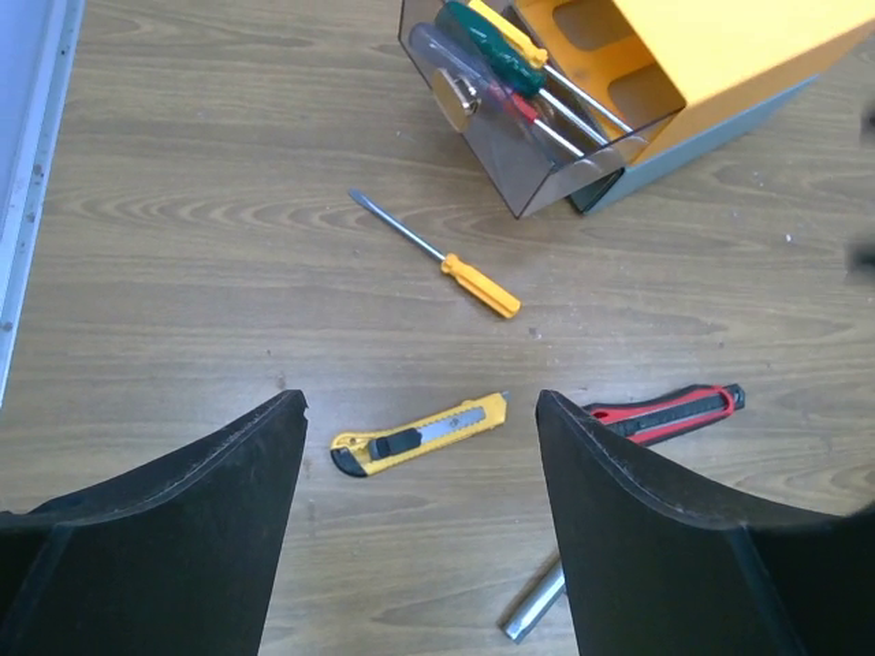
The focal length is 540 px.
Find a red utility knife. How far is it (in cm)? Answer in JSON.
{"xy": [648, 422], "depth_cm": 40.0}
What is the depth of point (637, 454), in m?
0.10
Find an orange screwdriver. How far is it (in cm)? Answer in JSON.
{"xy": [502, 301], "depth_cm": 40.3}
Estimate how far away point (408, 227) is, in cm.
42.4
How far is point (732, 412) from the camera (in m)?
0.42
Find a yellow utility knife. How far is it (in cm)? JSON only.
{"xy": [360, 454], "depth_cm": 36.2}
